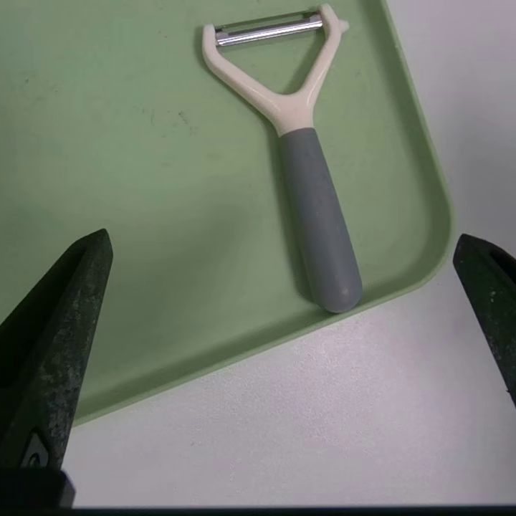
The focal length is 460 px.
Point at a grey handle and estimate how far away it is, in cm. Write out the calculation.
Pixel: (331, 267)
Endpoints: (296, 130), (342, 311)
Size in the image = sqrt((342 - 296)^2 + (311 - 130)^2) = 187 px
Actual size ≈ 8.5 cm
Depth = focal length * actual size / size in the image = 460 * 8.5 / 187 = 20.9 cm
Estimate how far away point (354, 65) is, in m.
0.229
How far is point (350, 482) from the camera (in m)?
0.233
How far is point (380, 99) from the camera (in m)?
0.232
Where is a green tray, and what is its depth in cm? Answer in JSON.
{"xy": [102, 137], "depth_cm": 21.1}
